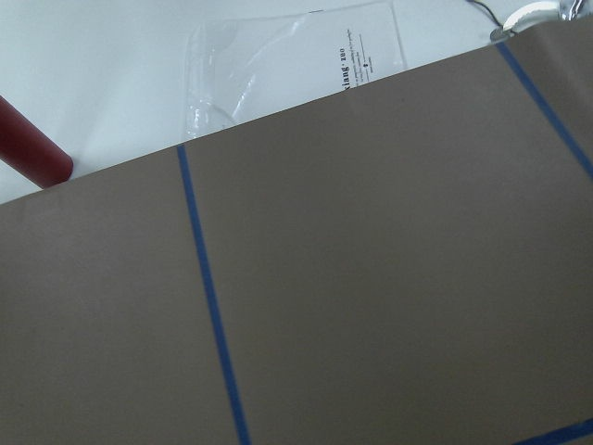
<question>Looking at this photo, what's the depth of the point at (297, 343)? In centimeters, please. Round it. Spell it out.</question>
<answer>thirty-seven centimetres</answer>
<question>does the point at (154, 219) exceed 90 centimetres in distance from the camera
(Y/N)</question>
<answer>N</answer>
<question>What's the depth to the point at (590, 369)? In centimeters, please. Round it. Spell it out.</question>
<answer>thirty-three centimetres</answer>
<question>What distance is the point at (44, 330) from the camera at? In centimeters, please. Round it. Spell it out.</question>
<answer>forty-one centimetres</answer>
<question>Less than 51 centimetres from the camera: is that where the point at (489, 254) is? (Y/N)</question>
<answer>Y</answer>
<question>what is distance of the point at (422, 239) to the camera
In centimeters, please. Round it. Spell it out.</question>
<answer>thirty-nine centimetres</answer>
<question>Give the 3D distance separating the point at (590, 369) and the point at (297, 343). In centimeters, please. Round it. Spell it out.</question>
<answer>twenty-three centimetres</answer>
